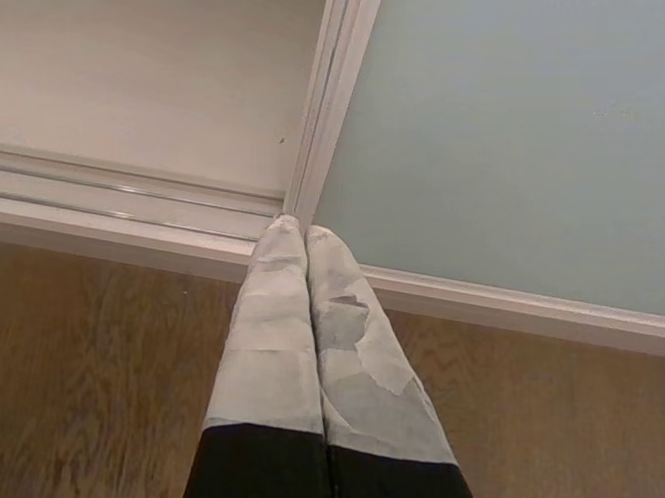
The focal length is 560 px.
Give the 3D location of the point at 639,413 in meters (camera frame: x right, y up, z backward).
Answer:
(0.416, -0.227, -0.824)

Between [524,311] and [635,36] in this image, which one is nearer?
[635,36]

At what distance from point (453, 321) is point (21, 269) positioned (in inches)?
24.01

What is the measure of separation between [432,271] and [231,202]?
0.279 meters

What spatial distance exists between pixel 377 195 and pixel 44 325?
459 millimetres

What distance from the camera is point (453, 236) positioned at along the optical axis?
661 millimetres

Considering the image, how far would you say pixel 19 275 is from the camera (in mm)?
708

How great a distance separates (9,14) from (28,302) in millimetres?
461

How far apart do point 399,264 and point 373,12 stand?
0.385m

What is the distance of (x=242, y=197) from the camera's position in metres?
0.763

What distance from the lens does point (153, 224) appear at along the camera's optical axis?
28.37 inches

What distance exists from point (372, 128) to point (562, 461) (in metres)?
0.533

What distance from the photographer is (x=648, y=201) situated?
592 mm

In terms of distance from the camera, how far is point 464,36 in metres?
0.416

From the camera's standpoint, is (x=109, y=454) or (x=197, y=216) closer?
(x=109, y=454)

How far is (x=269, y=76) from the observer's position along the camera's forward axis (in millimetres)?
853

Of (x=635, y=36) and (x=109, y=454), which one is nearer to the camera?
(x=635, y=36)

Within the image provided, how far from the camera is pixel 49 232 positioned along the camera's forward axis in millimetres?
716

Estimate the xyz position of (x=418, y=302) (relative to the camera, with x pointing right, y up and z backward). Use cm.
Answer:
(11.4, -7.4, -79.7)

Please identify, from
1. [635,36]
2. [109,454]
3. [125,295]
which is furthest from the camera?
[125,295]

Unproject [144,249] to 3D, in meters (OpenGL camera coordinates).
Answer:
(-0.259, -0.001, -0.738)

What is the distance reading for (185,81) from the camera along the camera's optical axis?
0.820 meters

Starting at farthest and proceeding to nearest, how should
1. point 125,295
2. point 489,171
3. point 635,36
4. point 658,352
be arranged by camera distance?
point 658,352, point 125,295, point 489,171, point 635,36
